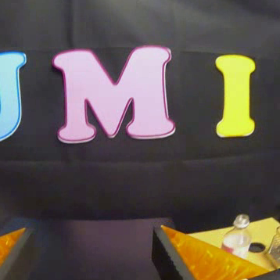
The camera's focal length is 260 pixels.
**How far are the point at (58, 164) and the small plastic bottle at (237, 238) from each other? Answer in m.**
0.558

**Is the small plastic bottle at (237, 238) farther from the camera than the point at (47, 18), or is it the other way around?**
point at (47, 18)

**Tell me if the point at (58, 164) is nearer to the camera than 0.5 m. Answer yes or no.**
no

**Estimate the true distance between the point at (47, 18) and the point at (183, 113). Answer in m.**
0.551

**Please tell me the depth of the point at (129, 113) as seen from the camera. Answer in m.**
0.770

